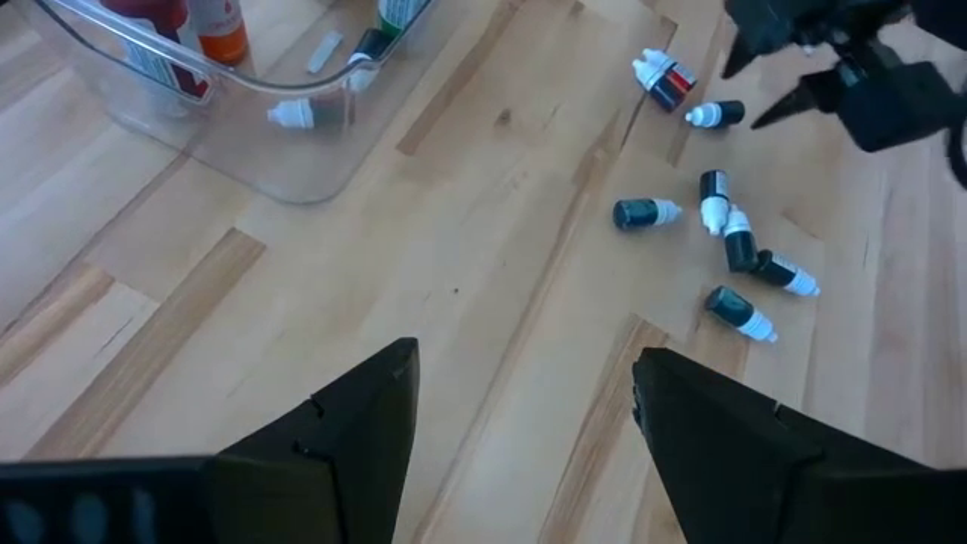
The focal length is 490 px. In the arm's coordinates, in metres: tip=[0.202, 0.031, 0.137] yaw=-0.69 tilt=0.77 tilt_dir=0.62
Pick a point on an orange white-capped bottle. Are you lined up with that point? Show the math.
Orange white-capped bottle: at (233, 46)
Where the gripper would land if lowered straight down: (437, 426)
Gap right in the image ≈ -0.132 m
Gap up in the image ≈ 0.213 m
Image right, in the arm's axes = (cos(yaw), sin(yaw)) = (cos(-0.69), sin(-0.69)) = (0.771, -0.637)
Image up, in the arm's axes = (-sin(yaw), cos(yaw)) = (0.637, 0.771)
Move = gap right × image right + gap up × image up = -0.132 × (0.771, -0.637) + 0.213 × (0.637, 0.771) = (0.034, 0.248) m
New position = tip + move = (0.202, 0.031) + (0.034, 0.248) = (0.236, 0.279) m
Distance to move = √(0.034² + 0.248²) = 0.250 m
Lined up (within 0.02 m)? 0.250 ≥ 0.02, so no
